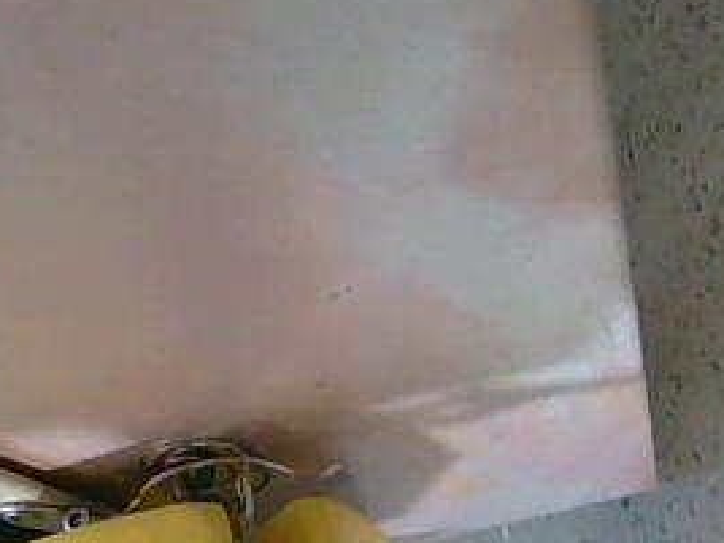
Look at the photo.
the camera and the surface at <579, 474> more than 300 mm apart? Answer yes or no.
No.
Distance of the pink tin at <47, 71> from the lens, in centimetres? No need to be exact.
6 cm.
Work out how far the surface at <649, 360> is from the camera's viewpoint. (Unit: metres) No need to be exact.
0.23 m.
